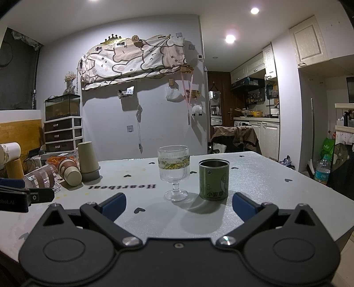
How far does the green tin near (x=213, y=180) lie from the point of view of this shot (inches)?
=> I'd say 13.6 inches.
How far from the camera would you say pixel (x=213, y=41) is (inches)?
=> The camera is 69.0 inches from pixel (x=213, y=41).
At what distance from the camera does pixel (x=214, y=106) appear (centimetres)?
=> Close to 336.2 centimetres.
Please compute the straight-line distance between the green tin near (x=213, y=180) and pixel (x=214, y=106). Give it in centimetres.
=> Best guess: 326.4 centimetres.
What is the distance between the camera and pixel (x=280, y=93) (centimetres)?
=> Estimated at 164.9 centimetres.
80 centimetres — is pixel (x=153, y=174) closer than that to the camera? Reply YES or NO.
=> YES
